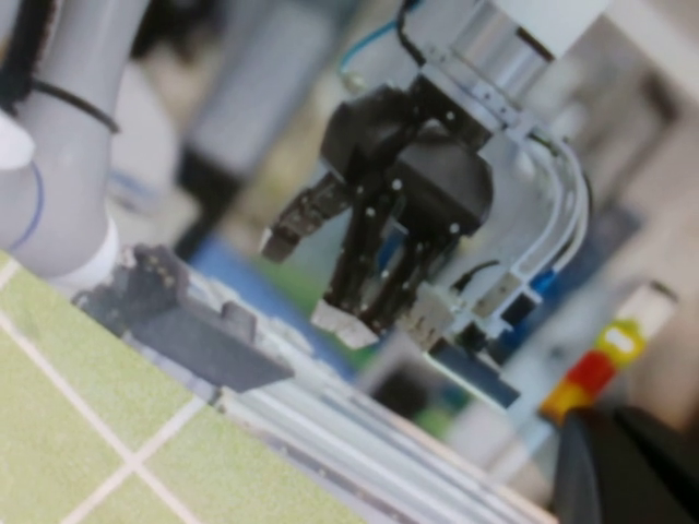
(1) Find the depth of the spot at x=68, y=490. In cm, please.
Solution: 14.0 cm
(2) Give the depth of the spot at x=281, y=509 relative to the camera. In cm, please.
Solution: 13.3 cm
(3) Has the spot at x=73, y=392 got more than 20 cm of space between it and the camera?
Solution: no
